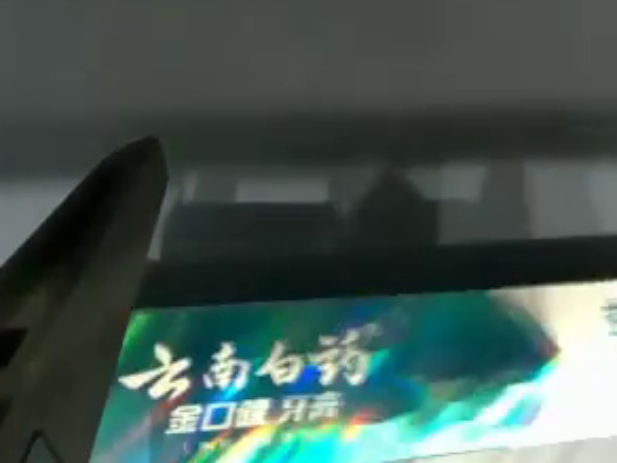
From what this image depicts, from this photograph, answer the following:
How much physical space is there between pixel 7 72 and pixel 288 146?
8.6 cm

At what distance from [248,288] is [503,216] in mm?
83

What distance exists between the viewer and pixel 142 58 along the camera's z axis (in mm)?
221

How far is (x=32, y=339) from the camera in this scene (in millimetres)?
88

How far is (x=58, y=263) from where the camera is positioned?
0.324 feet

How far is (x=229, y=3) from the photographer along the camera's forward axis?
22.7cm

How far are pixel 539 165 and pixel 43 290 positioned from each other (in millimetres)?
170

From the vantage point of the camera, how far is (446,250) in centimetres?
21.7

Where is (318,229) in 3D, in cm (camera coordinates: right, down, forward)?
(0.4, 0.0, 21.6)

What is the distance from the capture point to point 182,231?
213mm

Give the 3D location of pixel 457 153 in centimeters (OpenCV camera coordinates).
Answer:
(4.9, -2.5, 22.2)

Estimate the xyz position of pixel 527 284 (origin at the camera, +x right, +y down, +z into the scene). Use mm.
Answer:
(70, 17, 216)

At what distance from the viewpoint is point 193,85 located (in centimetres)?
22.1

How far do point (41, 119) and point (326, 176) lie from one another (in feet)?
0.282

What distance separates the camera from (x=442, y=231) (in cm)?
21.8

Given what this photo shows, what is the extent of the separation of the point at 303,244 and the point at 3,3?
0.118 m

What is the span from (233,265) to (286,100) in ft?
0.178

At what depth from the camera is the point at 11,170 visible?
21.3 cm
